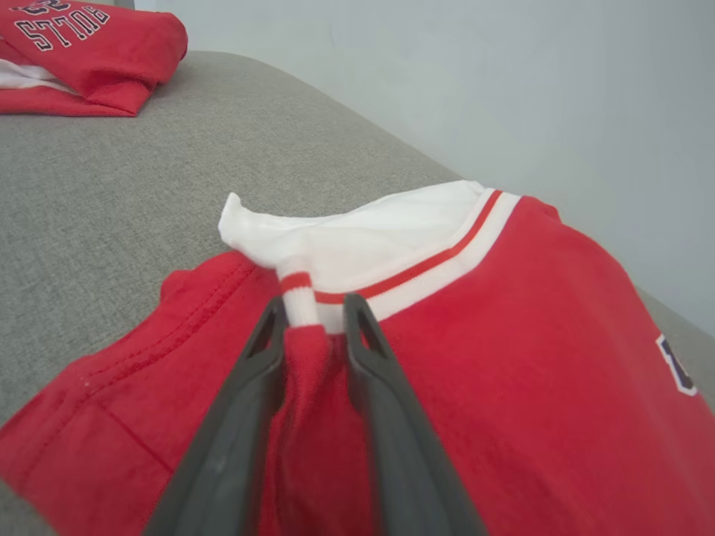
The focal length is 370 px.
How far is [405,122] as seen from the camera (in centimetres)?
51.8

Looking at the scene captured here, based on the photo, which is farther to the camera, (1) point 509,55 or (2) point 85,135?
(1) point 509,55

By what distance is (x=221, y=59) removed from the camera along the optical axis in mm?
401

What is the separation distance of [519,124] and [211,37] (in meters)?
0.647

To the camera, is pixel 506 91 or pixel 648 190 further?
pixel 506 91

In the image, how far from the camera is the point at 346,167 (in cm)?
25.3

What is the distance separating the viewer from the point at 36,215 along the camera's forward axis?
16.3cm

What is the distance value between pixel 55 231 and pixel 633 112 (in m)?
0.457

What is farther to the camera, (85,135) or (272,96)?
(272,96)

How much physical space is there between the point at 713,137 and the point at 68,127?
19.49 inches

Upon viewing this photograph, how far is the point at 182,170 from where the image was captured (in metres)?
0.207

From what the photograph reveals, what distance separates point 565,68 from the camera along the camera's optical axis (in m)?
0.383

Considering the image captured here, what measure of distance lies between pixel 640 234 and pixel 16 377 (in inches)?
19.01

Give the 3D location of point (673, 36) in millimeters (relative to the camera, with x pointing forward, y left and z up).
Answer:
(323, -264, 194)

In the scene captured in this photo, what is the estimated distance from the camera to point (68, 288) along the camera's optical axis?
137 mm

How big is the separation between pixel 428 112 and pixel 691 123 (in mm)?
264

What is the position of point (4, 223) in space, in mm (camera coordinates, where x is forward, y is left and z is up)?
(157, 165, 22)

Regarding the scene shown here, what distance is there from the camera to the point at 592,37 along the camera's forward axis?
14.24 inches

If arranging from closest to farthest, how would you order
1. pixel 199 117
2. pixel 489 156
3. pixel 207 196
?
pixel 207 196, pixel 199 117, pixel 489 156

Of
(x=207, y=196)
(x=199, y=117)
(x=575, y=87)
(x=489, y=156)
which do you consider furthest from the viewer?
(x=489, y=156)

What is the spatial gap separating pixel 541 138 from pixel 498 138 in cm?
4.7

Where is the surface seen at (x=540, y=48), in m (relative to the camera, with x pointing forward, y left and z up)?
(0.392, -0.184, 0.221)

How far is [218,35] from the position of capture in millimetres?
726
